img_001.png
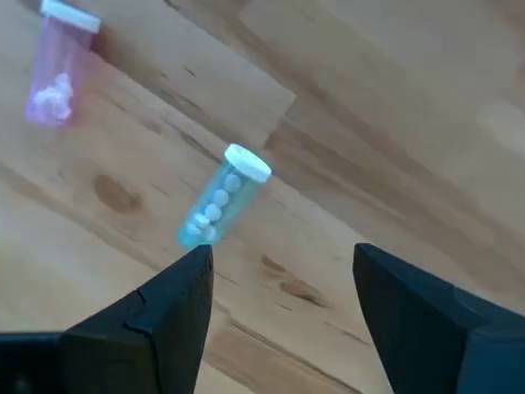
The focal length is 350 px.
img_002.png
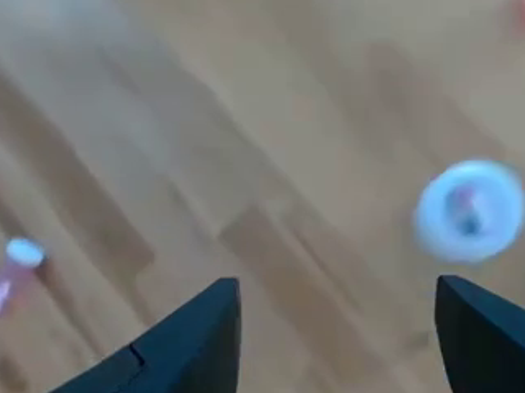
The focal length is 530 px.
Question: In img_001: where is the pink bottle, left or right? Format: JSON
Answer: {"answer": "left"}

